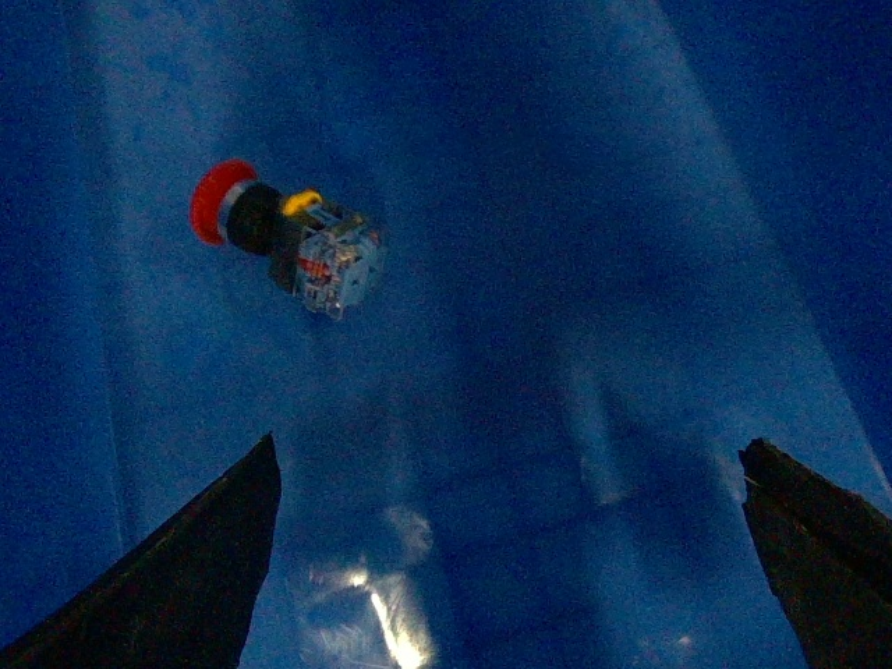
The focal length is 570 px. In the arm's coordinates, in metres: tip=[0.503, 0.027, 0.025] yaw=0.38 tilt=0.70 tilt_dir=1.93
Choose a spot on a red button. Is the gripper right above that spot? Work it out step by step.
Red button: at (286, 240)
Where the gripper would land: (479, 458)
Gap right in the image ≈ -0.067 m
Gap up in the image ≈ 0.076 m
Image right, in the arm's axes = (cos(yaw), sin(yaw)) = (cos(0.38), sin(0.38)) = (0.929, 0.371)
Image up, in the arm's axes = (-sin(yaw), cos(yaw)) = (-0.371, 0.929)
Move = gap right × image right + gap up × image up = -0.067 × (0.929, 0.371) + 0.076 × (-0.371, 0.929) = (-0.090, 0.046) m
Goal = tip + move = (0.503, 0.027) + (-0.090, 0.046) = (0.413, 0.073) m
Distance to move = √((-0.090)² + 0.046²) = 0.101 m
Lined up (within 0.02 m)? 0.101 ≥ 0.02, so no
